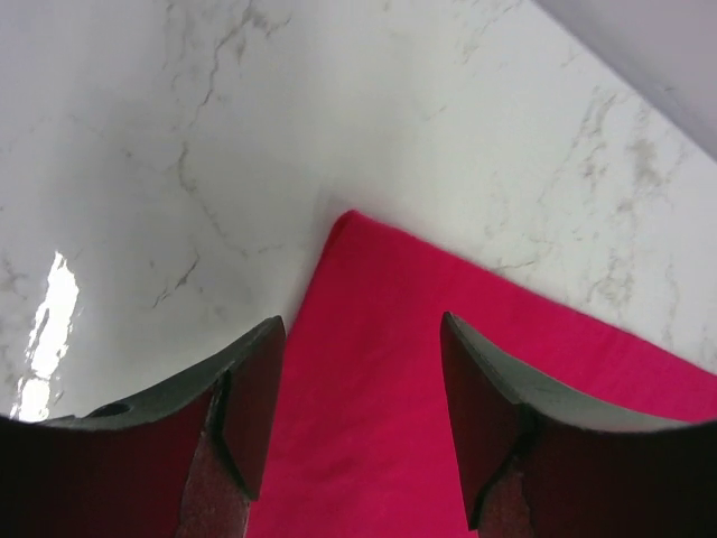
Prompt: Next: the spot at pixel (x=164, y=64) or the spot at pixel (x=540, y=56), which is closer to the camera?
Response: The spot at pixel (x=164, y=64) is closest.

Prompt: How far off is the spot at pixel (x=519, y=109) from whoever took this picture? No need to be exact.
Response: Roughly 193 mm.

Prompt: So how far away from us is the spot at pixel (x=29, y=409) in this picture? No need to be exact.
Response: About 129 mm.

Prompt: For this image, determine the depth of the spot at pixel (x=17, y=159). No need to be exact.
Response: 117 mm, roughly.

Prompt: Is it more than 77 mm from the camera to the spot at pixel (x=348, y=356)? True or false?
Response: true

Prompt: Give an estimate of the distance between the spot at pixel (x=365, y=249) and the spot at pixel (x=519, y=109). No need to be exact.
Response: Around 96 mm, point to point.

Prompt: Estimate the distance from the camera to the spot at pixel (x=365, y=249). No need to be exact.
Response: It's roughly 168 mm from the lens.

Prompt: Next, the distance between the spot at pixel (x=164, y=64) and the spot at pixel (x=17, y=159). No need to be exact.
Response: Estimated: 48 mm.

